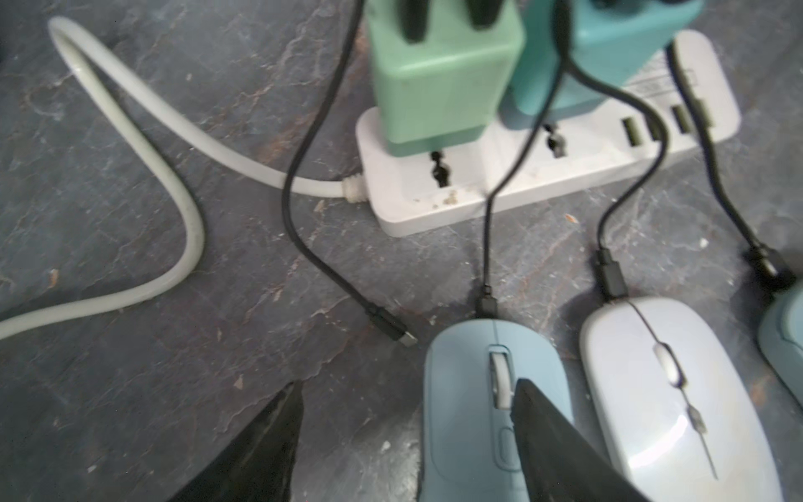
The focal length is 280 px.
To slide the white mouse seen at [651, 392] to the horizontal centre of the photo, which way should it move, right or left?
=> left
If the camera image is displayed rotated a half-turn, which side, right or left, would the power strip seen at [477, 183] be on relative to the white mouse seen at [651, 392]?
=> right
